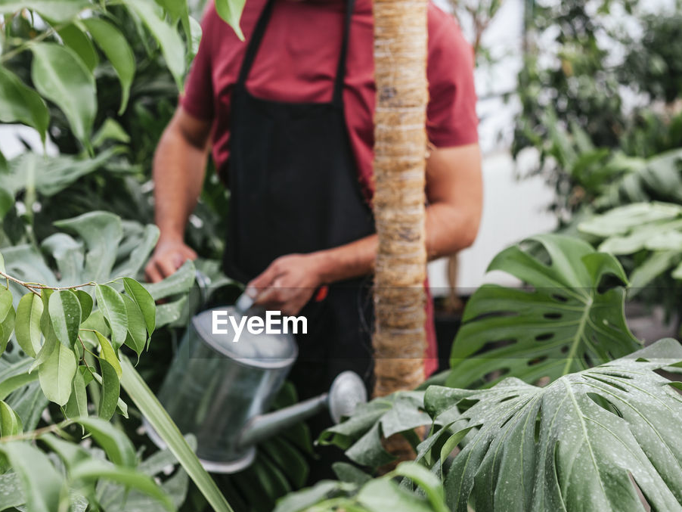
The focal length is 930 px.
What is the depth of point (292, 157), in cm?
166.5
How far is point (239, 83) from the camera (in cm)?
164.5
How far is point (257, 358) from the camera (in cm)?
138.7
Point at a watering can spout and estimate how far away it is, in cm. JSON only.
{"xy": [307, 409], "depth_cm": 144.3}
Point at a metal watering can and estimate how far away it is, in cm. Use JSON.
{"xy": [240, 387], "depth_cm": 141.1}
